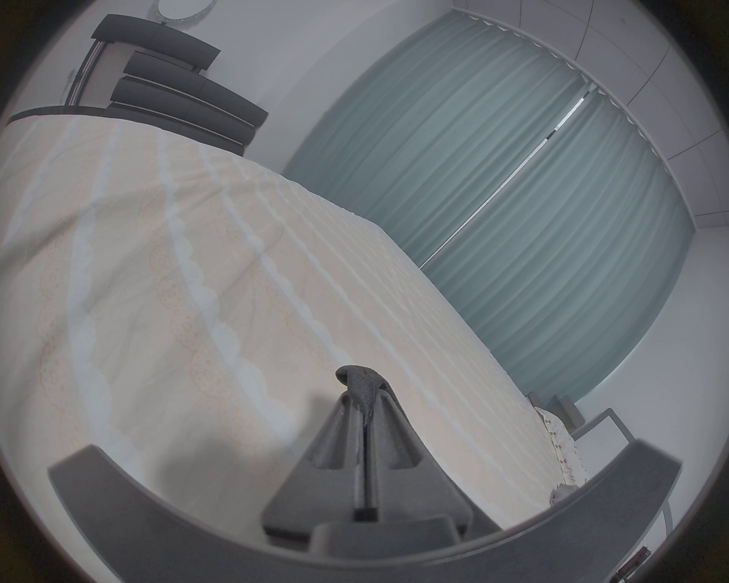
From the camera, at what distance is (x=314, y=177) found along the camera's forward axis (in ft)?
5.264

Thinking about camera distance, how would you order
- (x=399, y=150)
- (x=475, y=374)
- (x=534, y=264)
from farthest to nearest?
1. (x=399, y=150)
2. (x=534, y=264)
3. (x=475, y=374)

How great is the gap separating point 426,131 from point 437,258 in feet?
3.155

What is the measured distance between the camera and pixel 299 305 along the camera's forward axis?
0.176m

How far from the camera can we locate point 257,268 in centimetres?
16.6

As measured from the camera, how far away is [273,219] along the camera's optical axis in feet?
0.838

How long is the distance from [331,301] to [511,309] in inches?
54.85

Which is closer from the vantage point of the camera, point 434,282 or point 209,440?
point 209,440

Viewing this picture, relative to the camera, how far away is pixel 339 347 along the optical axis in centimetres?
17.5

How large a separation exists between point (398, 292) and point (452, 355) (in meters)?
0.180

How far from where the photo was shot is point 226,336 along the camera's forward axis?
10.5cm

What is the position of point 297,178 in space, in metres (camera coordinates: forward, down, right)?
(1.680, -1.094, -0.632)

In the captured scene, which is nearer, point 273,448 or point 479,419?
point 273,448

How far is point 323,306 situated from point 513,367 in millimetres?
1602

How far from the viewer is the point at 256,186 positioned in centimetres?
29.3

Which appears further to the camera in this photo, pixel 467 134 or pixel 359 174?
pixel 359 174

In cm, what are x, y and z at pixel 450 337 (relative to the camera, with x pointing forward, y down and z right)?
(48.7, 12.1, 22.9)

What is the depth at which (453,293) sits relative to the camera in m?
1.275

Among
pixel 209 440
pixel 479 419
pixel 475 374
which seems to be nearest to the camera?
pixel 209 440

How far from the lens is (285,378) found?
115mm

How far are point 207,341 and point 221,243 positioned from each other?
10.0 cm

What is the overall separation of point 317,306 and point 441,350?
0.278m

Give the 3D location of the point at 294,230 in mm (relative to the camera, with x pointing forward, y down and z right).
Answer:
(278, -92, -103)
